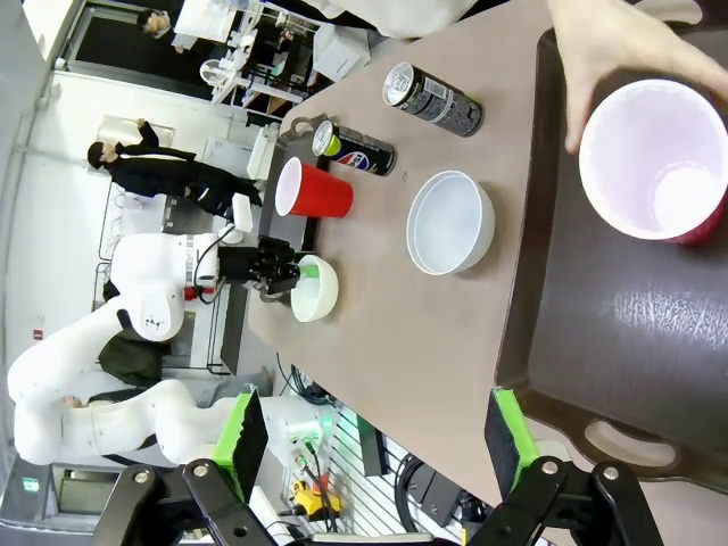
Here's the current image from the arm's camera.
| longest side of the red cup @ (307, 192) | 12.2 cm |
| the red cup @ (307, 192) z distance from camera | 61.1 cm |
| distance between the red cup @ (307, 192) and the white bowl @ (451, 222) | 24.3 cm |
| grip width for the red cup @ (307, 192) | 7.8 cm |
